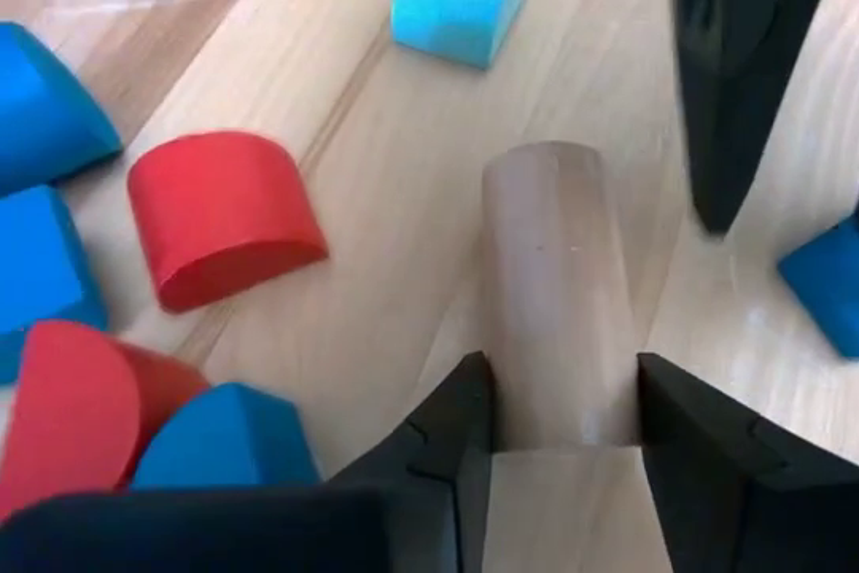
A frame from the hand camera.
Q: Which half of the photo could be discarded by mistake without losing the plain wood cylinder located at (559, 325), right or left?
(1) left
(2) right
A: 1
Q: If the arm must grab whichever item is horizontally nearer the right edge of the image, which does it take, the plain wood cylinder located at (559, 325) or the red block located at (229, 231)?
(1) the red block
(2) the plain wood cylinder
A: 2
